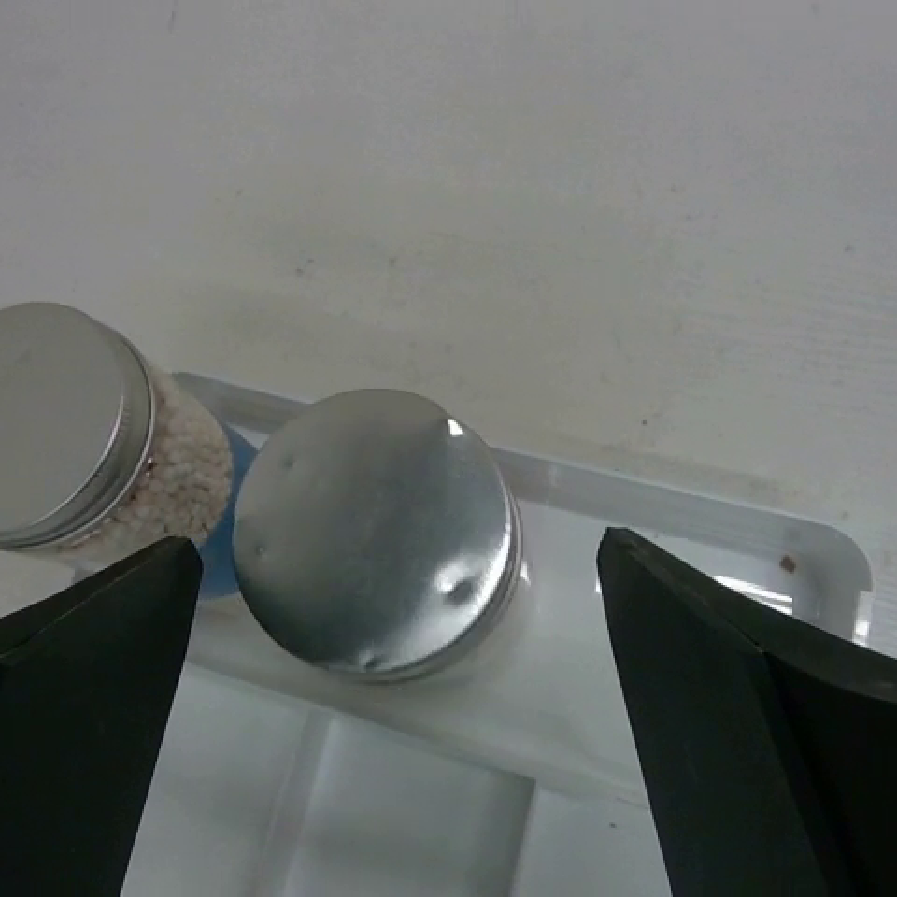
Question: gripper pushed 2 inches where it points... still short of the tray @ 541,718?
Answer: no

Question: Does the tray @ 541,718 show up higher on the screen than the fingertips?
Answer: No.

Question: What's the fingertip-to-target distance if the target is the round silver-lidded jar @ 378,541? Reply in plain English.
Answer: 0.3 inches from the fingertips.

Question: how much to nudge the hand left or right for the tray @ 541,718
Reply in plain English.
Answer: I'd say 1.9 inches to the right.

